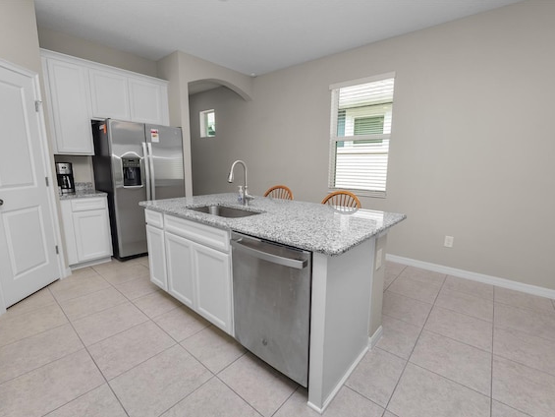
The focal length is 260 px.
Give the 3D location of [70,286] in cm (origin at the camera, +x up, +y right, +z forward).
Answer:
(-76, -202, 267)

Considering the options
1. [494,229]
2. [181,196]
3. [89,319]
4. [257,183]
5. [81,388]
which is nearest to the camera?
[81,388]

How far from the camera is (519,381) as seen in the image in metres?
1.43

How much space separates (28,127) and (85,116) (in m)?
0.75

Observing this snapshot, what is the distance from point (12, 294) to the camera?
2295mm

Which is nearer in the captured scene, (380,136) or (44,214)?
(44,214)

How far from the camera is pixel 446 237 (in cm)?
283

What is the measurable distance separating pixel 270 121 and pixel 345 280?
11.4 feet

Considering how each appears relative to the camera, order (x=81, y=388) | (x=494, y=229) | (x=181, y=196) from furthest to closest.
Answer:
1. (x=181, y=196)
2. (x=494, y=229)
3. (x=81, y=388)

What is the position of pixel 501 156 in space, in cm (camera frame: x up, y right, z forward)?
(50, 215, 243)

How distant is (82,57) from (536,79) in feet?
15.9

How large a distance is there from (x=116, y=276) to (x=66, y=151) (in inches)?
59.1

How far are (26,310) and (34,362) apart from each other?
0.83m

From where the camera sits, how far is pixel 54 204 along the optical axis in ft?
9.04

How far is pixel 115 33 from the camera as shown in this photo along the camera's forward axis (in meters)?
3.15

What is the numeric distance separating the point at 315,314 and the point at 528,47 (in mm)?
2971

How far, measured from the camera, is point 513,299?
231 centimetres

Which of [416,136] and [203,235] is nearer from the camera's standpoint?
[203,235]

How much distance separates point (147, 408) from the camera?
134cm

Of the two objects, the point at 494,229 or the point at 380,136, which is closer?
the point at 494,229

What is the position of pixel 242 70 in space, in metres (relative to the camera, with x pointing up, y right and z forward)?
(2.18, -0.54, 4.19)

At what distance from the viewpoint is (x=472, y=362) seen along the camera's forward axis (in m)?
1.58

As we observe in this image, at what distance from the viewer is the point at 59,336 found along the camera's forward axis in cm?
191
